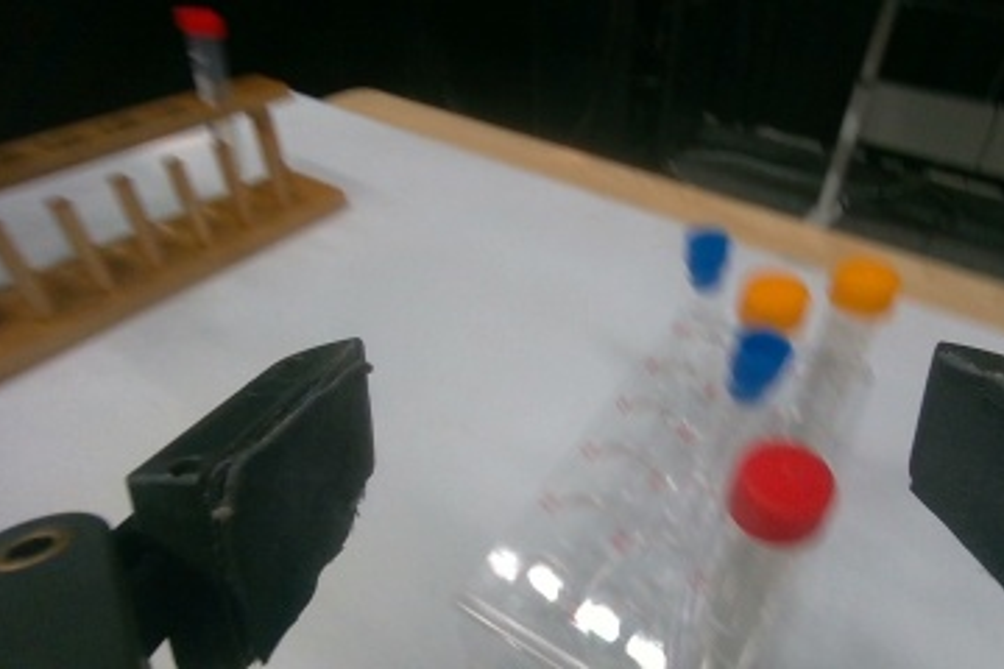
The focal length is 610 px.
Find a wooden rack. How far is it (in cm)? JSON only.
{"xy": [68, 299], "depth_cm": 33.9}
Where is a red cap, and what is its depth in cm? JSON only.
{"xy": [782, 486], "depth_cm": 12.3}
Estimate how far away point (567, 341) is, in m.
0.35
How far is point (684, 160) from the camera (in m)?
2.03
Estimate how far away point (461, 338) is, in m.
0.35
